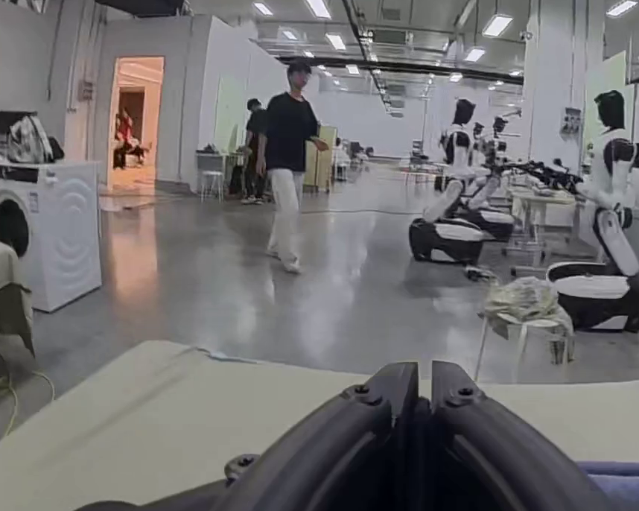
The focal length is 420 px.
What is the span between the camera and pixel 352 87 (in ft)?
25.558

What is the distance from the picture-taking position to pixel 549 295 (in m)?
1.533

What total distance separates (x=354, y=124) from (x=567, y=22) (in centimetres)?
436.9

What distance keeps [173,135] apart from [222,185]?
127.2 centimetres

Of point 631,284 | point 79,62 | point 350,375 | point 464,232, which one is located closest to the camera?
point 350,375

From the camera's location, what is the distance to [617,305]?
7.072ft

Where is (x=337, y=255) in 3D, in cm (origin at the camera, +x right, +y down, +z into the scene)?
(17.0, 0.5, 421.1)

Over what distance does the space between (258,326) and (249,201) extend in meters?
4.668

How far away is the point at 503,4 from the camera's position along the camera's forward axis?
20.333ft

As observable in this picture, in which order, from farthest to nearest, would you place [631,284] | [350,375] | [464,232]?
[464,232] > [631,284] > [350,375]

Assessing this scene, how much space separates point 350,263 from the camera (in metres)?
3.977

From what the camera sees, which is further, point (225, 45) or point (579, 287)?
point (225, 45)

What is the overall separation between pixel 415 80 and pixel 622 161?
628.3 cm

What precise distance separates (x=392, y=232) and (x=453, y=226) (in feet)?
4.665

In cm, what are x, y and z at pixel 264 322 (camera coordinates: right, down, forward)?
(-34.2, 41.0, 260.5)

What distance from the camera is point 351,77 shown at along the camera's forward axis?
304.84 inches

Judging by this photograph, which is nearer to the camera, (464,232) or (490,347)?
(490,347)

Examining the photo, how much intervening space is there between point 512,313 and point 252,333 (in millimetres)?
1465

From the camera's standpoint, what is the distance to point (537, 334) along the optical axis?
147.9cm

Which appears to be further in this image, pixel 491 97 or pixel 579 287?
pixel 491 97

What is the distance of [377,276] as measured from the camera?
140.24 inches

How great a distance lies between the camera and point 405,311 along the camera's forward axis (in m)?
2.819

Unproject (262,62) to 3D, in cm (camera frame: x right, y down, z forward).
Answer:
(-128.4, -378.9, 794.4)
